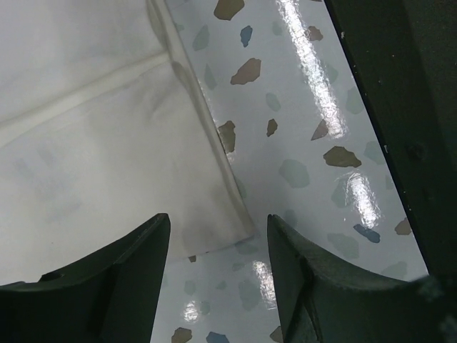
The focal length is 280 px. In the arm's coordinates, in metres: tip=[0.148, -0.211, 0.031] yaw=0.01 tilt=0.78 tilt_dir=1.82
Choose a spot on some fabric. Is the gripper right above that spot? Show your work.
Fabric: at (119, 151)
Where the gripper would land: (228, 209)
Gap right in the image: about -0.074 m
Gap up in the image: about 0.035 m
Image right, in the arm's axes = (cos(yaw), sin(yaw)) = (cos(0.01), sin(0.01)) = (1.000, 0.010)
Image up, in the arm's axes = (-sin(yaw), cos(yaw)) = (-0.010, 1.000)
Move = gap right * image right + gap up * image up = -0.074 * (1.000, 0.010) + 0.035 * (-0.010, 1.000) = (-0.074, 0.034) m
Goal = tip + move = (0.148, -0.211) + (-0.074, 0.034) = (0.074, -0.177) m
Distance to move = sqrt((-0.074)^2 + 0.034^2) = 0.081 m
Lined up (within 0.02 m)? 0.081 >= 0.02, so no
